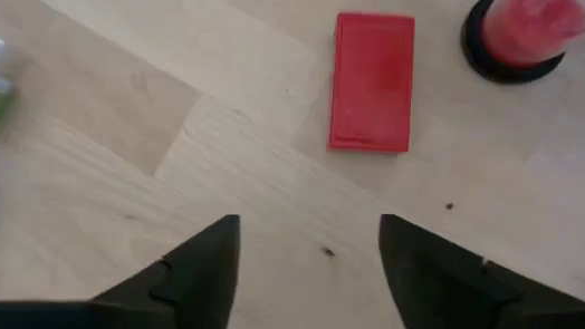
[request] Can you tell how far the spot at column 437, row 218 is from the camera in millimetres? Use a full sentence.
[reply] The spot at column 437, row 218 has a depth from the camera of 172 millimetres.
[request] Checking: how far is the spot at column 21, row 27 from my camera right now in millimetres? Use a full sentence.
[reply] From the lens, the spot at column 21, row 27 is about 184 millimetres away.
[request] Tell me the distance from the camera to the spot at column 88, row 34. Measure in millimetres. Use a full sentence.
[reply] Seen from the camera, the spot at column 88, row 34 lies at a depth of 183 millimetres.
[request] If you measured straight from the spot at column 437, row 218 to the spot at column 88, row 34 with a ruler, what would you get in millimetres? Use a full sentence.
[reply] Measured point to point, the spot at column 437, row 218 and the spot at column 88, row 34 are 198 millimetres apart.
